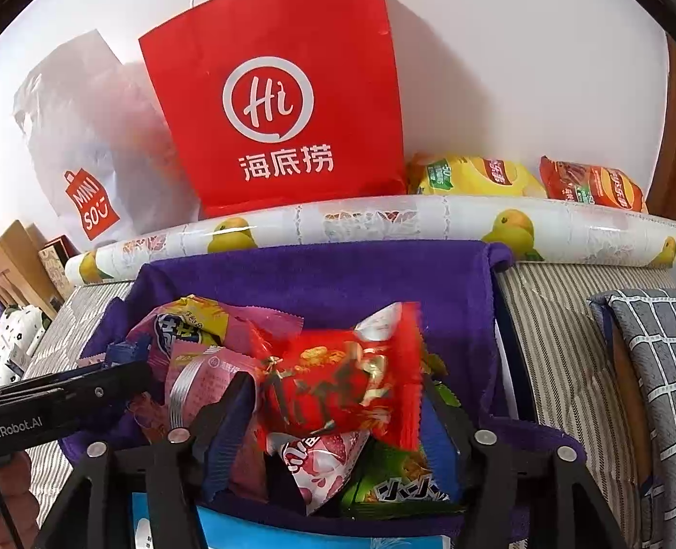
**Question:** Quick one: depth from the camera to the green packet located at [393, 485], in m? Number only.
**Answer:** 0.111

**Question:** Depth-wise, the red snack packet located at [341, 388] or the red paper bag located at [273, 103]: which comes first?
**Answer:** red snack packet

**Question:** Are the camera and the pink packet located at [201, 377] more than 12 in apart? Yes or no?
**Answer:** no

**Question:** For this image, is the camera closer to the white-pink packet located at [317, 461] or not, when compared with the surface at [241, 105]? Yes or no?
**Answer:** yes

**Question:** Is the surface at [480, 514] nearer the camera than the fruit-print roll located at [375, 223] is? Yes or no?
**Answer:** yes

